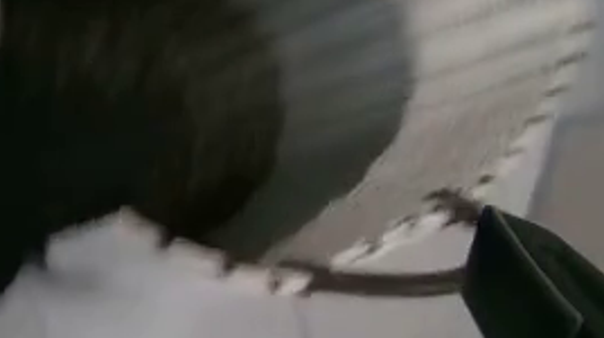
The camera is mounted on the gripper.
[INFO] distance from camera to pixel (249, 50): 80 centimeters
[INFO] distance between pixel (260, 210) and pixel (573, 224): 70 centimeters
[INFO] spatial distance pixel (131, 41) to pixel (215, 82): 10 centimeters
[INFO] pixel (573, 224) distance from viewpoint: 123 centimeters
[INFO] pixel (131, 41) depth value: 82 centimeters
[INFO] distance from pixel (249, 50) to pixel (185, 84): 9 centimeters
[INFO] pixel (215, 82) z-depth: 83 centimeters
